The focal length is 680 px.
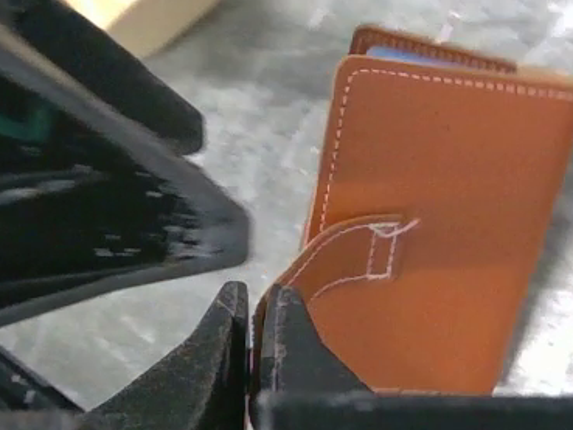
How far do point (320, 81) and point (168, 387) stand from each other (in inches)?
7.19

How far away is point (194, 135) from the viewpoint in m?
0.207

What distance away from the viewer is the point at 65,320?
0.329 metres

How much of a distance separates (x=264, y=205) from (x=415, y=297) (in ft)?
0.288

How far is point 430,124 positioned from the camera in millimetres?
179

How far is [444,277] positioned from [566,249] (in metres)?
0.045

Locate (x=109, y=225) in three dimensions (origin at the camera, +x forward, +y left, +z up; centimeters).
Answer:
(13.3, 3.5, -0.2)

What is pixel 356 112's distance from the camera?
0.577ft

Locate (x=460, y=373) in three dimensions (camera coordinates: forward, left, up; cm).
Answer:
(21.5, -5.6, -5.1)

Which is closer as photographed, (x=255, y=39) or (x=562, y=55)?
(x=562, y=55)

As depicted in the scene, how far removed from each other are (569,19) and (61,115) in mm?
162

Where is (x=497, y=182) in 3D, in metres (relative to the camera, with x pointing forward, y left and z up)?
(0.190, -0.060, 0.009)

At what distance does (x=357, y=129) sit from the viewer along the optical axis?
0.177m

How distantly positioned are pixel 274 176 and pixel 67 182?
0.144 m

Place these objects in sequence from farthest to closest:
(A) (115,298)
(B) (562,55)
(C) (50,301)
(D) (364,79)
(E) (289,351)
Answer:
(A) (115,298)
(B) (562,55)
(D) (364,79)
(C) (50,301)
(E) (289,351)

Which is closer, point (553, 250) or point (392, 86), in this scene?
point (392, 86)

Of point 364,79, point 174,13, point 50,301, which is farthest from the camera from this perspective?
point 174,13

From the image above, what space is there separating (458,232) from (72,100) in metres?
0.118

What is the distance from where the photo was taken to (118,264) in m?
0.136

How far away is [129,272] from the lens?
0.137 meters

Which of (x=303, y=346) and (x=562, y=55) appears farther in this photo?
(x=562, y=55)

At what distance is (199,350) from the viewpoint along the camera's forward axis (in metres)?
0.106

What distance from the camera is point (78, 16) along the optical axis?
0.181 m
